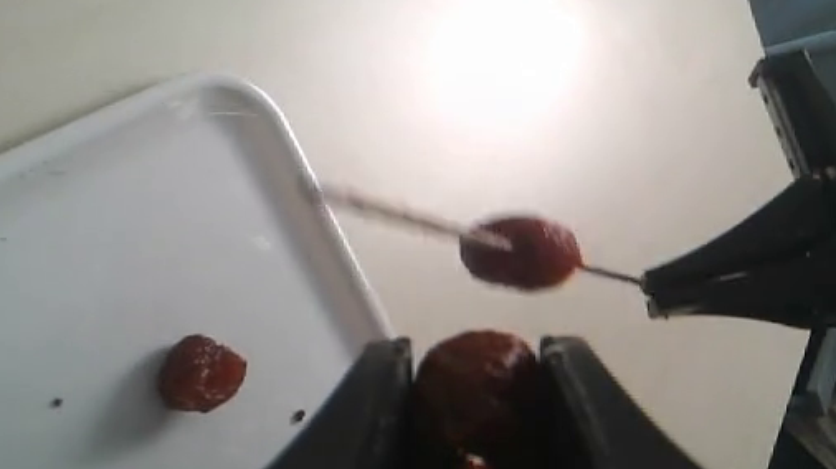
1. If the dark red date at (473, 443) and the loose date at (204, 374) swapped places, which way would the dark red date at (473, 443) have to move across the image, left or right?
Left.
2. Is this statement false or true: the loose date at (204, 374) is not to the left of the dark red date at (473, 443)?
False.
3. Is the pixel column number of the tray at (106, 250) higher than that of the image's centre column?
No.
